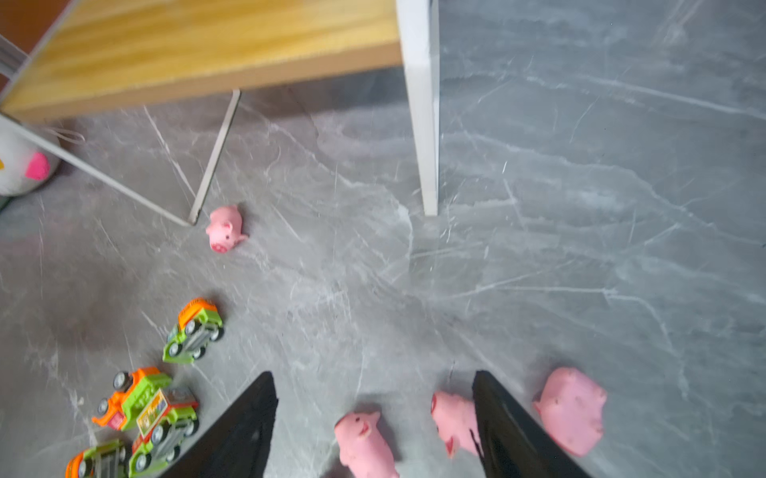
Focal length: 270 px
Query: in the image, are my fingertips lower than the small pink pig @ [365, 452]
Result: No.
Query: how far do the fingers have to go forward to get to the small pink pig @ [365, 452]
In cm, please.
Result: Roughly 3.6cm ahead of the tips.
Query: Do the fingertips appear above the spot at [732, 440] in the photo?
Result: Yes.
